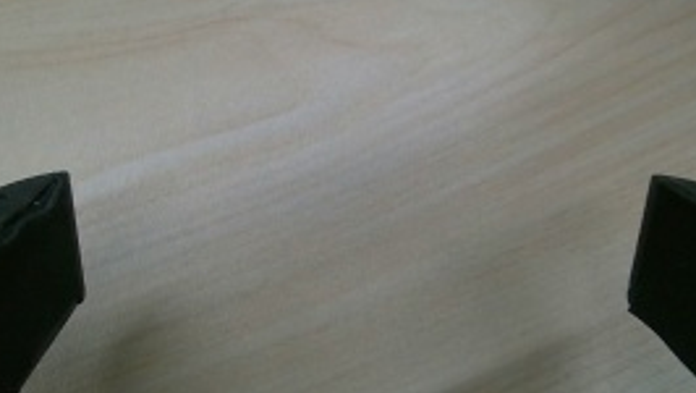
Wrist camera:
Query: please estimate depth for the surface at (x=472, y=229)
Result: Around 4.7 in.
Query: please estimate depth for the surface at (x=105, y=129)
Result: Around 4.7 in.
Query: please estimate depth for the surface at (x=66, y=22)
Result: Around 5.1 in.
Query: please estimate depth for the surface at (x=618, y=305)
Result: Around 4.6 in.
